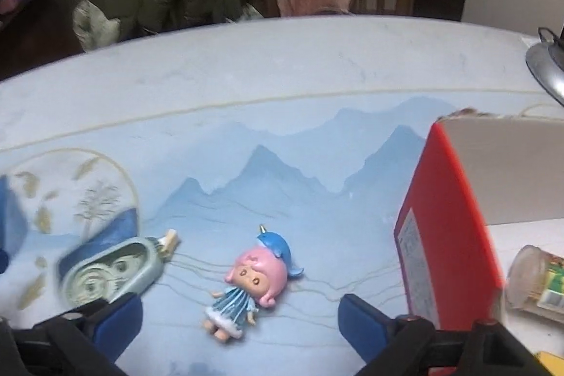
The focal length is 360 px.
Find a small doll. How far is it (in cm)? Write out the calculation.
Pixel: (259, 276)
Edges: (216, 338), (286, 243)
Size in the image = √((286 − 216)² + (338 − 243)²) = 118 px
Real size ≈ 7.4 cm
Depth = focal length × real size / size in the image = 360 × 7.4 / 118 = 22.6 cm
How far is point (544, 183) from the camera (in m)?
0.194
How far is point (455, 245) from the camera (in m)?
0.148
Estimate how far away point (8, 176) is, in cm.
34.0
